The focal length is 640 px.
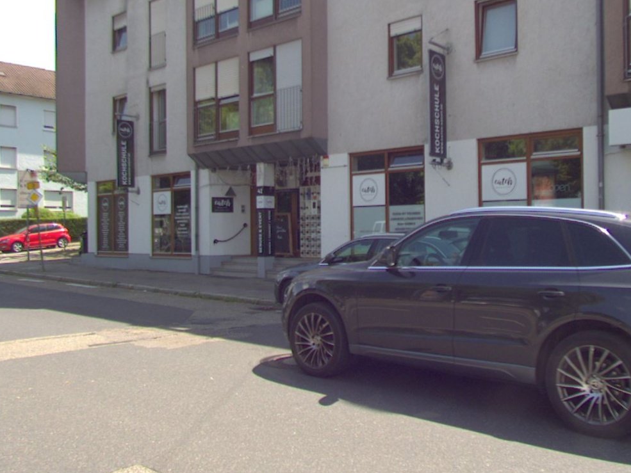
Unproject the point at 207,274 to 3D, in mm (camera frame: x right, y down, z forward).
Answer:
(-3203, 1079, 19207)

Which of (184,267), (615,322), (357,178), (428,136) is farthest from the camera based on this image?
(184,267)

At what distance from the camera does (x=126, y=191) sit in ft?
69.8

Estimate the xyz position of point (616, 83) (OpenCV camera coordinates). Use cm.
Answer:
(515, -255, 1062)

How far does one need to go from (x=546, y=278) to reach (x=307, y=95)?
452 inches

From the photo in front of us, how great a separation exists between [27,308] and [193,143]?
6600 millimetres

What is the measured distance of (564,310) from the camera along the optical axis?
459 centimetres

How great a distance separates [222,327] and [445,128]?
6.15 metres

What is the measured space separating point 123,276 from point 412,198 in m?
10.3

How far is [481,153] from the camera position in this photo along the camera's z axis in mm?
13122

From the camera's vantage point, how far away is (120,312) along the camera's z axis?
1312 cm

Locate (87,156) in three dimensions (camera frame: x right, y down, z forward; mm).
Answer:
(-8385, -2890, 23886)

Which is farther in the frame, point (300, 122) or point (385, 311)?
point (300, 122)

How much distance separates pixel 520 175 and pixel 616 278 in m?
8.42

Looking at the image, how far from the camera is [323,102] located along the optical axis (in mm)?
15738

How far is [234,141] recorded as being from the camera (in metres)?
17.6

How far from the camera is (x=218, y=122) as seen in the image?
59.0ft

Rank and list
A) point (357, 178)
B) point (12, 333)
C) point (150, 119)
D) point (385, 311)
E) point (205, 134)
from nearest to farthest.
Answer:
point (385, 311), point (12, 333), point (357, 178), point (205, 134), point (150, 119)

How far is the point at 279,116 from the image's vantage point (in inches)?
640

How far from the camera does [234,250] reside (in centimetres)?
1951

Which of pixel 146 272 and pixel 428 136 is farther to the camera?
pixel 146 272

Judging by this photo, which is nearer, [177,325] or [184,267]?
[177,325]

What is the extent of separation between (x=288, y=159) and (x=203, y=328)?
650 centimetres
